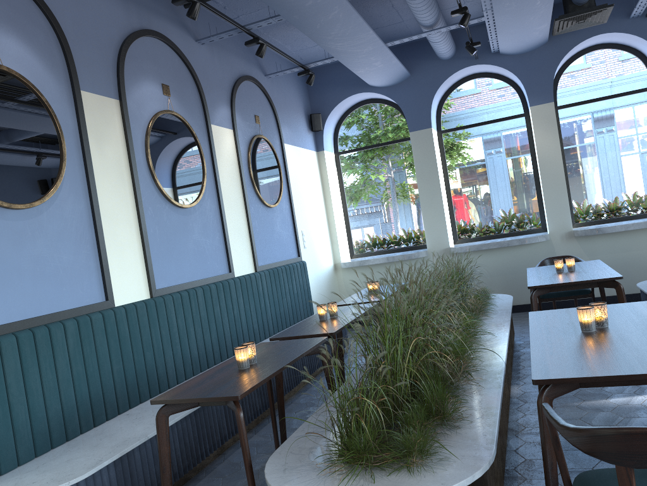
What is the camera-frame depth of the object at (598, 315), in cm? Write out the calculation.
Edges: (598, 301), (600, 328)
Actual size across the line of sight ≈ 13.1 cm
Size in pixels = √((600 - 598)² + (328 - 301)²) = 27 px
Focal length ≈ 560 px
Depth = focal length · actual size / size in pixels = 560 · 13.1 / 27 = 271.7 cm
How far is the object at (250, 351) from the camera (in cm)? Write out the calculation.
Edges: (247, 341), (256, 363)
Actual size across the line of sight ≈ 13.4 cm
Size in pixels = √((256 - 247)² + (363 - 341)²) = 24 px
Depth = focal length · actual size / size in pixels = 560 · 13.4 / 24 = 312.7 cm
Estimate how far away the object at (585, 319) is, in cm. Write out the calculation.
Edges: (585, 305), (587, 332)
Actual size across the line of sight ≈ 13.1 cm
Size in pixels = √((587 - 585)² + (332 - 305)²) = 27 px
Depth = focal length · actual size / size in pixels = 560 · 13.1 / 27 = 271.7 cm
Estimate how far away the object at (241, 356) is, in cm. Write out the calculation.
Edges: (240, 346), (244, 369)
Actual size across the line of sight ≈ 13.3 cm
Size in pixels = √((244 - 240)² + (369 - 346)²) = 23 px
Depth = focal length · actual size / size in pixels = 560 · 13.3 / 23 = 323.8 cm
